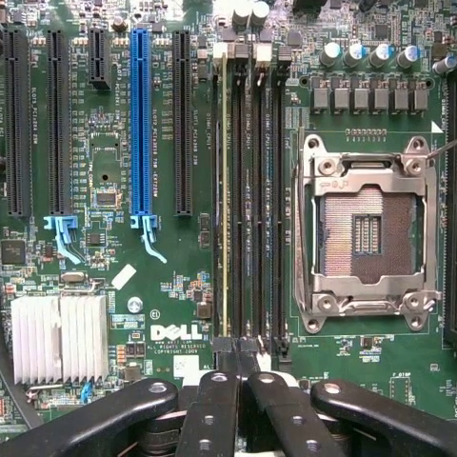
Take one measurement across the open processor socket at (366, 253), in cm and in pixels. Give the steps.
Physical size ≈ 8.4 cm
Edge pixels: (365, 153), (368, 315)
Apparent size = sqrt((368 - 365)^2 + (315 - 153)^2) = 162 px
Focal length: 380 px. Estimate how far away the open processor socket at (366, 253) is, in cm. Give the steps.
Depth = focal length * physical size / apparent size = 380 * 8.4 / 162 = 19.7 cm
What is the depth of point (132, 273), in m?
0.194
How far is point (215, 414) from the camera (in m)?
0.088
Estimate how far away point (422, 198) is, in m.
0.197
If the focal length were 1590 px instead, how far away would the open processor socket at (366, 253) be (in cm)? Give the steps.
Depth = focal length * physical size / apparent size = 1590 * 8.4 / 162 = 82.4 cm
